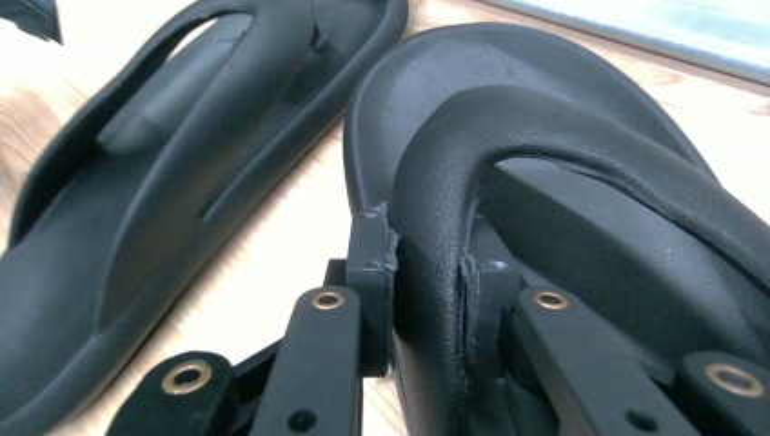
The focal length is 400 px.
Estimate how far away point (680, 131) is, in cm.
15.0
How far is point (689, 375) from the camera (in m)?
0.06
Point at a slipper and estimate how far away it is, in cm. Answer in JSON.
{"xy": [158, 168], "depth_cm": 13.9}
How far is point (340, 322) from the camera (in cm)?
6.7
